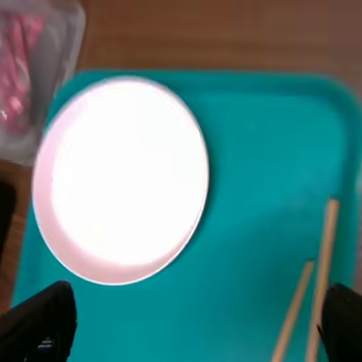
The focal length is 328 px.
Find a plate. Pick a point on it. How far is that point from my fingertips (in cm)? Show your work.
Where the fingertips would meet: pixel (196, 299), depth ≈ 9.5 cm
Plate: pixel (122, 176), depth ≈ 30.1 cm
Ahead = object depth − fingertip depth = 30.1 − 9.5 = 20.6 cm
Right of the fingertips ≈ -6.9 cm
Down from the fingertips ≈ -3.7 cm
Total distance = √(ahead² + right² + down²) = √(20.6² + (-6.9)² + (-3.7)²) = 22.0 cm
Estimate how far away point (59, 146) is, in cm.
32.5
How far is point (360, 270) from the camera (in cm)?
23.2
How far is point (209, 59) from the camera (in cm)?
29.1
